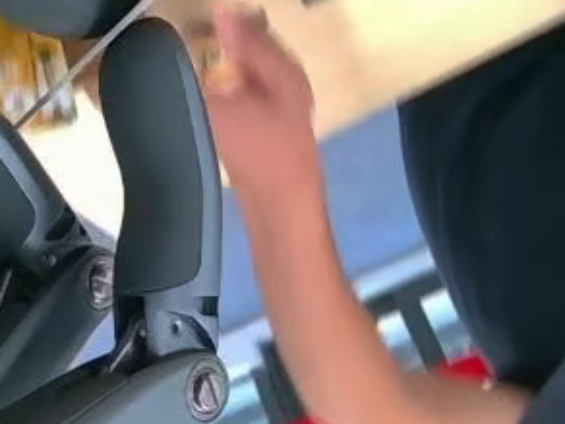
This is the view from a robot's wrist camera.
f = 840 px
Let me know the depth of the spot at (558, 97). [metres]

0.745 metres

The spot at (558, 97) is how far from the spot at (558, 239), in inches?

4.7 inches

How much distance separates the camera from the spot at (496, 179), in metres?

0.772 metres

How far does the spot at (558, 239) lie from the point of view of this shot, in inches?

28.8 inches

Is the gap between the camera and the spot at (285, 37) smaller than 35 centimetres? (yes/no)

No

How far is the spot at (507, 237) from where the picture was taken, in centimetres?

76.1 centimetres

